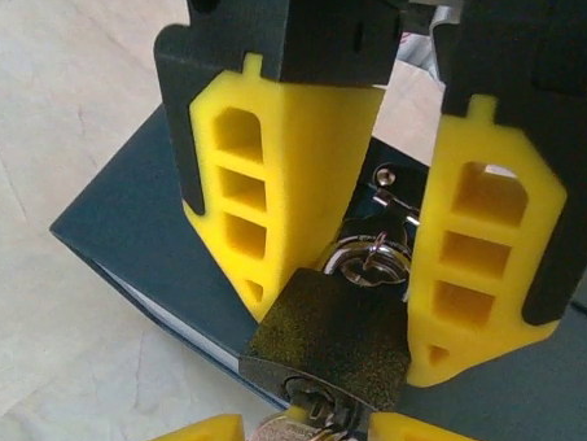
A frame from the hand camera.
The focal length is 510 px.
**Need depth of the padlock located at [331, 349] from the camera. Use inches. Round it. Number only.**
4

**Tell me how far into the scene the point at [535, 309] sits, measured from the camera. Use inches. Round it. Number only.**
3

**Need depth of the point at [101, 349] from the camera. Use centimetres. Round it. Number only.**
24

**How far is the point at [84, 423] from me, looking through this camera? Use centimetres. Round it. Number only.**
21

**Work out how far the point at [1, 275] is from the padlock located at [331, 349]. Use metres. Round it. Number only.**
0.19

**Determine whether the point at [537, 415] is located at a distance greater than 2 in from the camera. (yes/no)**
yes

